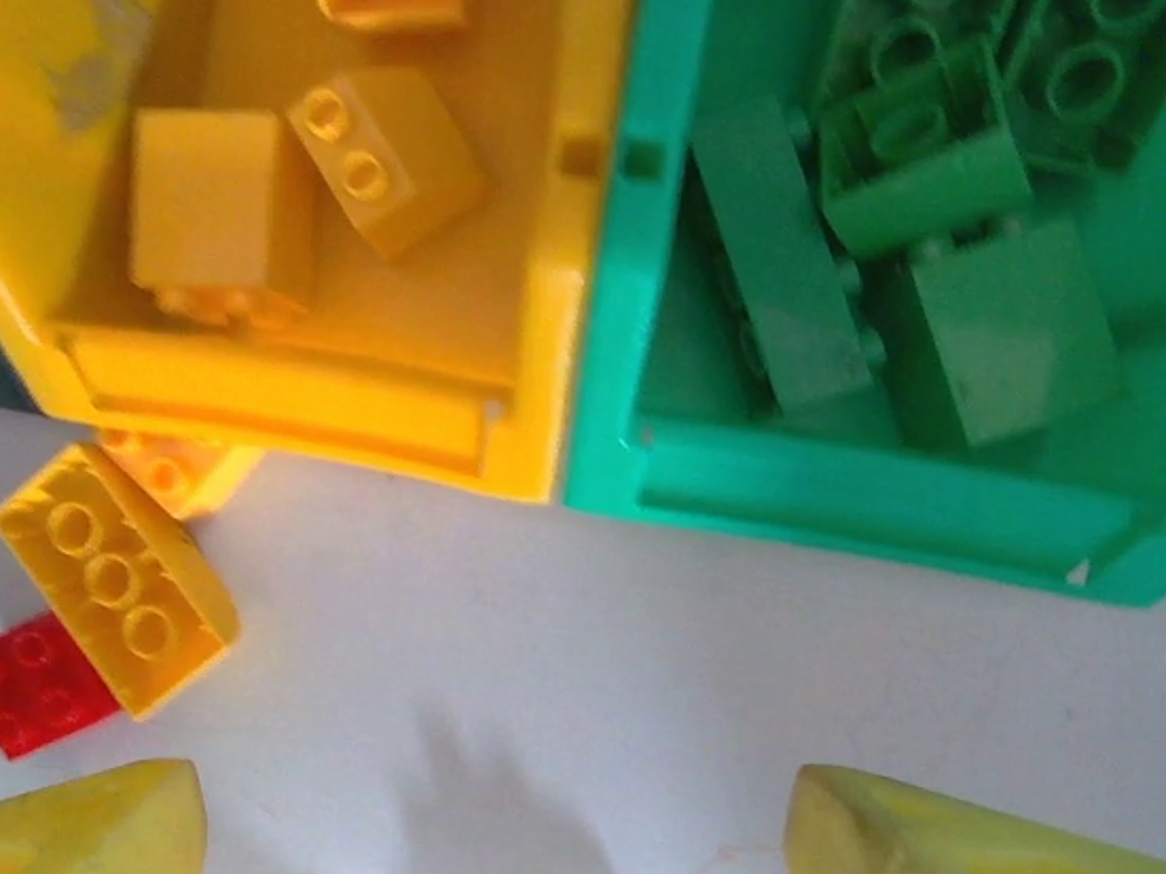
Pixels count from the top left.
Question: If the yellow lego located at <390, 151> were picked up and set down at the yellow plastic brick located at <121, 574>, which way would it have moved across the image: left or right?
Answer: left

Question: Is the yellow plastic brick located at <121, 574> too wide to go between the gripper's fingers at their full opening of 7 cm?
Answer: no

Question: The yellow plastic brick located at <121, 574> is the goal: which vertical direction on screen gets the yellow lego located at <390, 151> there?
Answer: down

